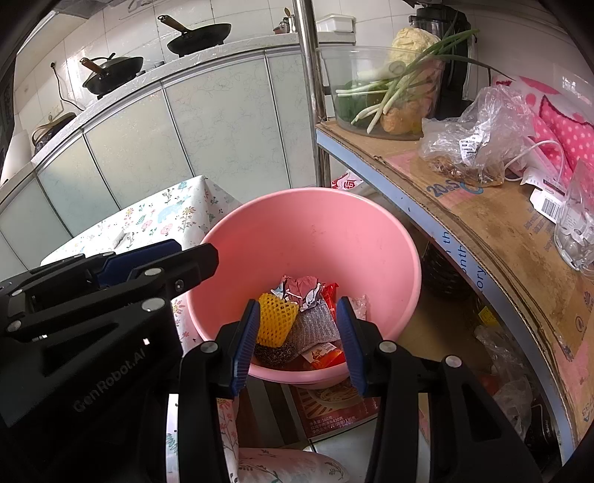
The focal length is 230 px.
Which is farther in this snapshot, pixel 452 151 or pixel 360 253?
pixel 360 253

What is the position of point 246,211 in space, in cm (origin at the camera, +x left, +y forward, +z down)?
(6.4, 27.5, -4.0)

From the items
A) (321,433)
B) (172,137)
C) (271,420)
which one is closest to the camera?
(321,433)

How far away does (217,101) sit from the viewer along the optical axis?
690 mm

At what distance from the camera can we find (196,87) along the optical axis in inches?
24.58

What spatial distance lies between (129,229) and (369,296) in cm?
41.0

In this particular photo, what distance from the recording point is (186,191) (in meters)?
0.35

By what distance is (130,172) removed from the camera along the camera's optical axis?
723mm

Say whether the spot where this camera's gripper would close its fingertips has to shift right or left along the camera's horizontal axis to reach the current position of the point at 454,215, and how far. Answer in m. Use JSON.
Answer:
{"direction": "right", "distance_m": 0.148}

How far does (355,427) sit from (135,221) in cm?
50.6

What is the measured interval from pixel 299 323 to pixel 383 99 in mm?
366

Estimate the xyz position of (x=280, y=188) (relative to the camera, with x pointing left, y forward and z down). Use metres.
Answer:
(0.083, 1.042, -0.263)

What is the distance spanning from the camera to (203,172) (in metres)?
0.86

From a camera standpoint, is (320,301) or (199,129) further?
(199,129)

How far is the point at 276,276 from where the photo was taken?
1.142ft

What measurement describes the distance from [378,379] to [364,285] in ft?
0.88

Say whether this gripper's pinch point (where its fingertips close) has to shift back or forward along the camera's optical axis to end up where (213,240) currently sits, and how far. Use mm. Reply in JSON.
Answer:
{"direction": "forward", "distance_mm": 118}

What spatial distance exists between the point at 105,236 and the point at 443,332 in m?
0.73

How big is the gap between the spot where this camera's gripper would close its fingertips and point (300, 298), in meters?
0.21

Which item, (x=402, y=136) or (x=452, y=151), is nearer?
(x=452, y=151)

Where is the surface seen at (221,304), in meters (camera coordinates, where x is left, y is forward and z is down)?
(0.086, 0.240, 0.067)

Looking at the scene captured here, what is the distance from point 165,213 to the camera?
0.32m

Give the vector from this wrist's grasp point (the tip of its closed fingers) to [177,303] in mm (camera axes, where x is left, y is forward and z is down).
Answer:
(115, 60, 19)

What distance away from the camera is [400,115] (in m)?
0.28

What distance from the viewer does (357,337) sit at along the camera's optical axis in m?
0.08

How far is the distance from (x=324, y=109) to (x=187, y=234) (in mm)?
359

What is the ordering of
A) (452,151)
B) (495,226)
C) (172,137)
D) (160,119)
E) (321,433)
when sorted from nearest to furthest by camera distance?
(495,226), (452,151), (321,433), (160,119), (172,137)
